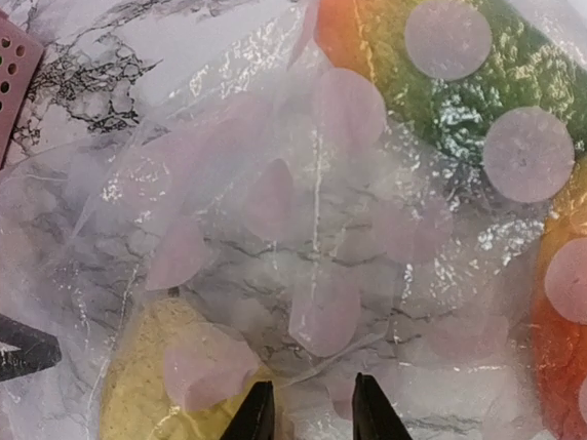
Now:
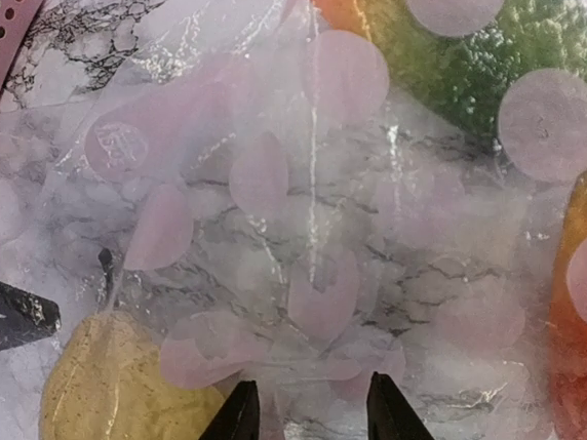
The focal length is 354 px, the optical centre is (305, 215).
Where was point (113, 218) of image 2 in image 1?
[122, 269]
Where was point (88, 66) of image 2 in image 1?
[90, 125]
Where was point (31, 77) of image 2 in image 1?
[37, 131]
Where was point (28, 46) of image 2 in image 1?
[31, 99]
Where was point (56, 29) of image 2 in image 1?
[57, 84]
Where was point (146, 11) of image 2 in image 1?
[139, 74]
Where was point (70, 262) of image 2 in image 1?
[85, 306]
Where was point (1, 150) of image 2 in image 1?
[13, 199]
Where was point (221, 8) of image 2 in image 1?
[207, 74]
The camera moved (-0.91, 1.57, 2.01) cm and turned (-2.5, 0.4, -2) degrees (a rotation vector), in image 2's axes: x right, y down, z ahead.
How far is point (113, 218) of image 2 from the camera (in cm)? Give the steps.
Match in image 1: (122, 269)
Lens distortion: too large to triangulate
Depth by eye ≈ 14.3 cm
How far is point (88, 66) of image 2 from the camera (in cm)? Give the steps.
Match in image 1: (90, 125)
Lens distortion: too large to triangulate
Depth by eye ≈ 15.8 cm
